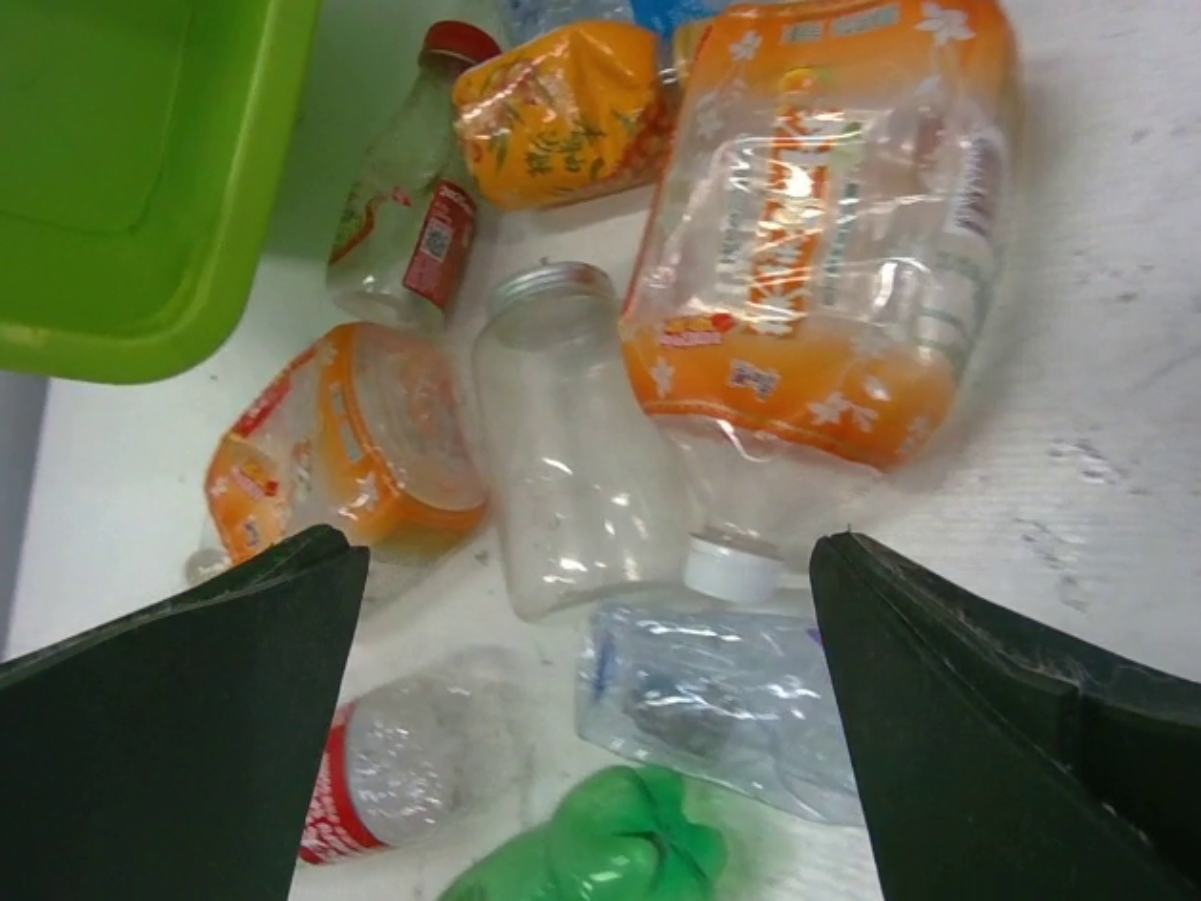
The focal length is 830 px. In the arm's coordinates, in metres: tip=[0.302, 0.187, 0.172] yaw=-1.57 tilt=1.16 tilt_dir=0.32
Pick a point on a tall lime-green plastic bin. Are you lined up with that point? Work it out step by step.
Tall lime-green plastic bin: pixel (48, 123)
Spot straight below the gripper: (879, 568)
Gap right in the picture: about -0.312 m
Gap up in the picture: about 0.200 m
Picture right, in the arm's axes = (cos(yaw), sin(yaw)) = (cos(-1.57), sin(-1.57)) = (0.001, -1.000)
Picture up, in the arm's axes = (-sin(yaw), cos(yaw)) = (1.000, 0.001)
Move = gap right * picture right + gap up * picture up = -0.312 * (0.001, -1.000) + 0.200 * (1.000, 0.001) = (0.200, 0.312) m
New position = tip + move = (0.302, 0.187) + (0.200, 0.312) = (0.502, 0.499) m
Distance to move = sqrt(0.200^2 + 0.312^2) = 0.371 m
Lined up (within 0.02 m)? 0.371 >= 0.02, so no
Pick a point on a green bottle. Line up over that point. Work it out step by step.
Green bottle: pixel (615, 852)
Spot straight below the gripper: (879, 568)
Gap right in the picture: about -0.076 m
Gap up in the picture: about -0.093 m
Picture right, in the arm's axes = (cos(yaw), sin(yaw)) = (cos(-1.57), sin(-1.57)) = (0.001, -1.000)
Picture up, in the arm's axes = (-sin(yaw), cos(yaw)) = (1.000, 0.001)
Move = gap right * picture right + gap up * picture up = -0.076 * (0.001, -1.000) + (-0.093) * (1.000, 0.001) = (-0.093, 0.076) m
New position = tip + move = (0.302, 0.187) + (-0.093, 0.076) = (0.209, 0.263) m
Distance to move = sqrt((-0.093)^2 + 0.076^2) = 0.120 m
Lined up before the move (within 0.02 m)? 0.120 >= 0.02, so no
